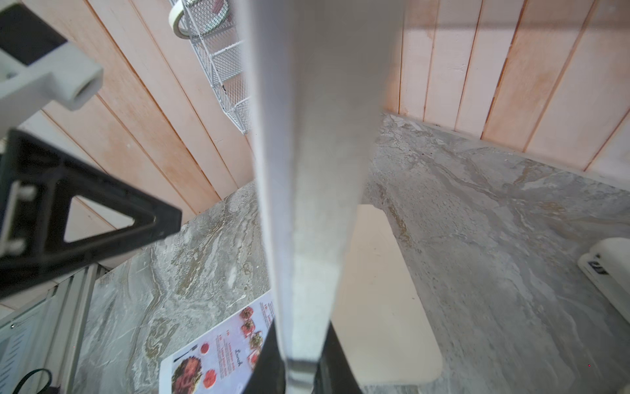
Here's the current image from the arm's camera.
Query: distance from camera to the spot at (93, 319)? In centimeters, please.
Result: approximately 36.0 cm
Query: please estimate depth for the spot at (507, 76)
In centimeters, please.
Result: approximately 35.0 cm
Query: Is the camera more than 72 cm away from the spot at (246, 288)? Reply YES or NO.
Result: NO
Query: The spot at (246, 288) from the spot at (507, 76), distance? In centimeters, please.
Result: approximately 50.9 cm
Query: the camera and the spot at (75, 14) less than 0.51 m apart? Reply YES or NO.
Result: YES
